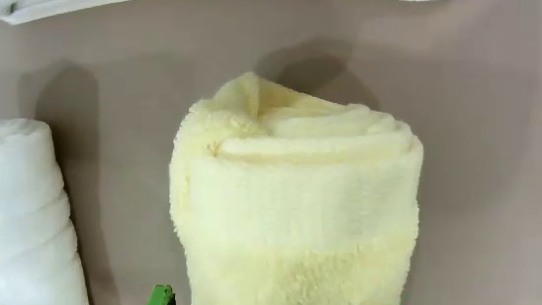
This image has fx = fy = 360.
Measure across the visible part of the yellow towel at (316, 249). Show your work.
Real span ≈ 6.1 cm
Edge pixels: (183, 247), (413, 251)
Span in the image = √((413 - 183)² + (251 - 247)²) = 230 px
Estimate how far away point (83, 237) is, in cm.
20.4
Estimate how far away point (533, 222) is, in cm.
13.0
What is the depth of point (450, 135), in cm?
13.0
